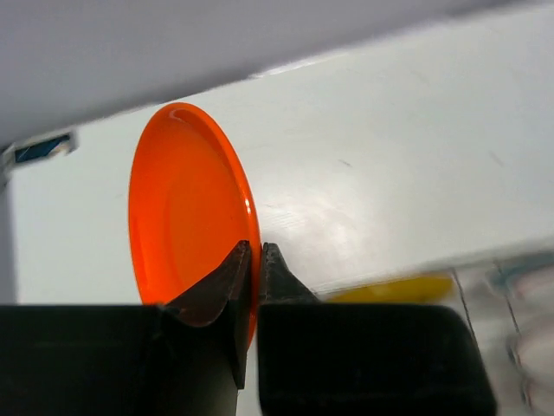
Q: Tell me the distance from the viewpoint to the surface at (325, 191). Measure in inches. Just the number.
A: 19
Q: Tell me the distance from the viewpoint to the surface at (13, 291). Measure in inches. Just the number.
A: 19
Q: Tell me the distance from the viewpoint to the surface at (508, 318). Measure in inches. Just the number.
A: 16
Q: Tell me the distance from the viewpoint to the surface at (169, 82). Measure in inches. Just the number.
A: 20
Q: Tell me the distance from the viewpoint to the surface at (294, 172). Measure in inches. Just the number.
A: 19
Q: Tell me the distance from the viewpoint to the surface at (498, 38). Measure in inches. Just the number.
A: 20
